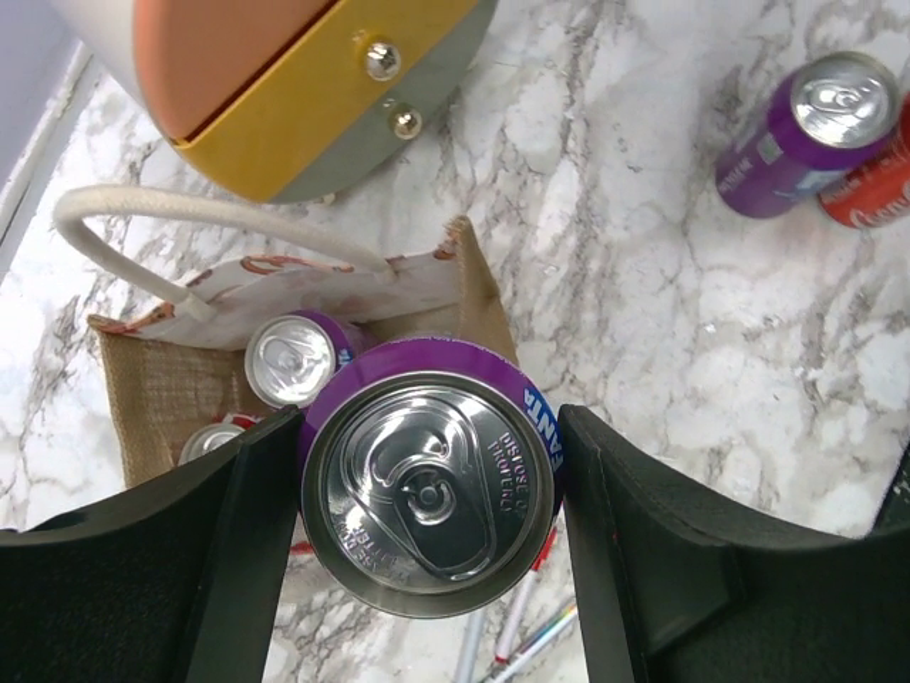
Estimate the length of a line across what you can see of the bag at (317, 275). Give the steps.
Real size ~ 20.4 cm
Endpoints: (99, 339), (472, 231)
Size in pixels = sqrt((472 - 99)**2 + (339 - 231)**2) = 388 px
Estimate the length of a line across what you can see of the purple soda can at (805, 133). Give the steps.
Real size ~ 6.2 cm
Endpoints: (776, 89), (836, 179)
Size in pixels = sqrt((836 - 776)**2 + (179 - 89)**2) = 108 px
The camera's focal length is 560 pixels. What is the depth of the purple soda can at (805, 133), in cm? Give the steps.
Distance = focal length * real size / size in pixels = 560 * 6.2 / 108 = 32.1 cm
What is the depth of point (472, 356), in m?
0.125
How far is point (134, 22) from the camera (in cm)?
21.9
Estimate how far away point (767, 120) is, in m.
0.317
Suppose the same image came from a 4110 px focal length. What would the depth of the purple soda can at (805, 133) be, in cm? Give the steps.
Distance = focal length * real size / size in pixels = 4110 * 6.2 / 108 = 235.9 cm
